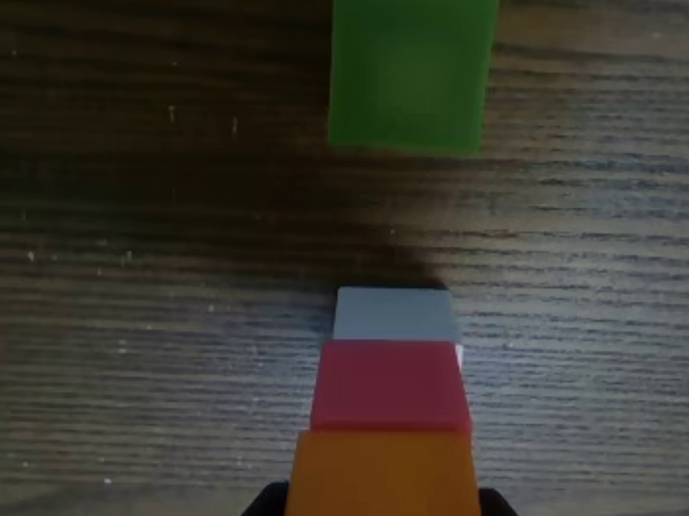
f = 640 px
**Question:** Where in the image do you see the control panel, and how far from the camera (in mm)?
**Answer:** No control panel in view

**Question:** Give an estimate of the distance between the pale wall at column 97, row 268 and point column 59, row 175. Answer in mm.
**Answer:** No pale wall in view

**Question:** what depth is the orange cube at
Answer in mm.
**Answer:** 81 millimeters

